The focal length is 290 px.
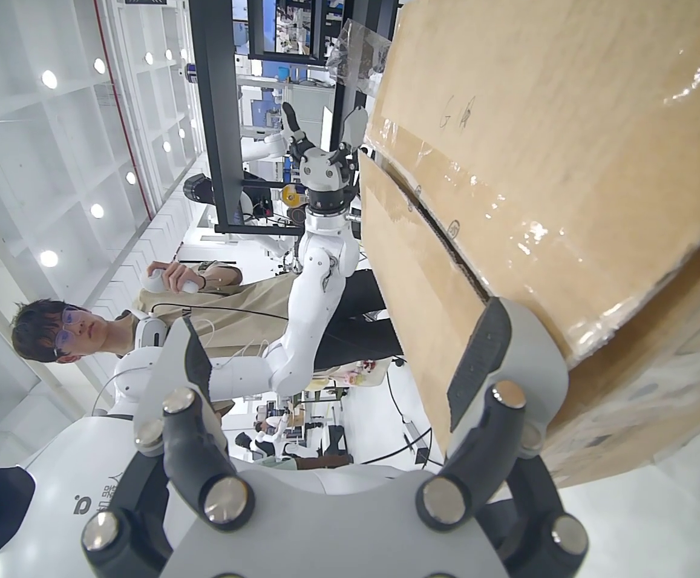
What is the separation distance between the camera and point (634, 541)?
7.87 inches

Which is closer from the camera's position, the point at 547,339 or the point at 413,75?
the point at 547,339

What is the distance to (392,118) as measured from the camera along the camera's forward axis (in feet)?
0.766

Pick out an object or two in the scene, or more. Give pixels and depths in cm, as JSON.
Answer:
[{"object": "box", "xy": [546, 151], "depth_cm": 9.4}]

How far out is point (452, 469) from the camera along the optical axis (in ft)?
0.204

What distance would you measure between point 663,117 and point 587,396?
0.251ft

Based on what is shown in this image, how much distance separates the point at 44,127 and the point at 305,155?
4027 mm

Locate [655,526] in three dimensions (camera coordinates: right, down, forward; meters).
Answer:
(0.224, 0.175, 0.188)

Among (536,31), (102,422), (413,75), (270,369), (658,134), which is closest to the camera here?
(658,134)

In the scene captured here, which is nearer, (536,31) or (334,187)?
(536,31)

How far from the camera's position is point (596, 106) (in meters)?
0.077

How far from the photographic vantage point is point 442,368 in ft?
0.536

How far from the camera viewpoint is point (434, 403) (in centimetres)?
17.3

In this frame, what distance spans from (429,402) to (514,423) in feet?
0.395

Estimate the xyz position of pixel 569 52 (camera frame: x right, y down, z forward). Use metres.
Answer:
(0.071, -0.076, 0.085)

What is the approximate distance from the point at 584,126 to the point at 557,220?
2.8 cm

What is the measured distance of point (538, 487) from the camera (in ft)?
0.225

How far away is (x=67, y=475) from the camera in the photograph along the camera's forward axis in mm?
330
